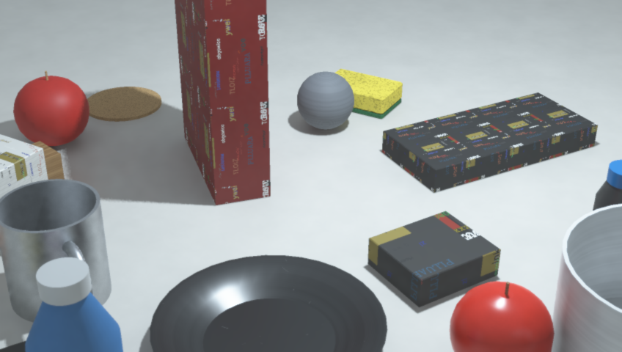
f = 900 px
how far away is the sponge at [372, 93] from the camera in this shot 107.3 centimetres
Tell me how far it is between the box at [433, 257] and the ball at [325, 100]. 29.6 centimetres
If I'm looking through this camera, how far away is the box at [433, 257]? 77.2 centimetres
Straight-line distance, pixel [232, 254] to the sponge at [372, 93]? 33.3 centimetres
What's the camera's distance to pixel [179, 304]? 73.5 centimetres
